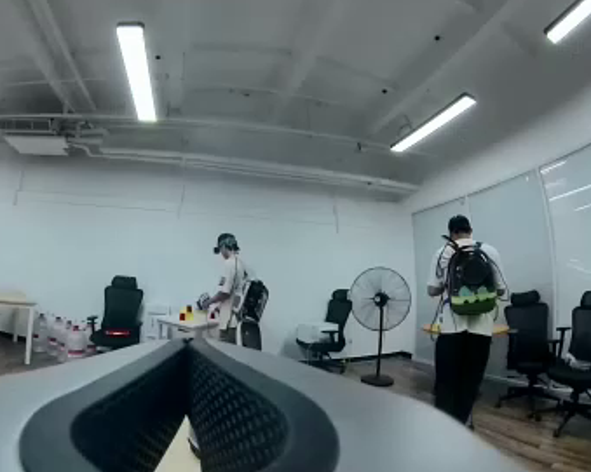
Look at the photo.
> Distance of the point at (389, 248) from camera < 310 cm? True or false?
false
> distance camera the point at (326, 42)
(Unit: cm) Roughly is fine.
290 cm
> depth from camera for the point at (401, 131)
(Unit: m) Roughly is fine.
4.64 m
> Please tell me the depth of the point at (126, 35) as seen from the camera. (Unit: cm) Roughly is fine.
131 cm
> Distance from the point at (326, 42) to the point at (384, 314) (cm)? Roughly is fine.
350 cm
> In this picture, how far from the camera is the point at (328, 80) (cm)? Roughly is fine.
358 cm
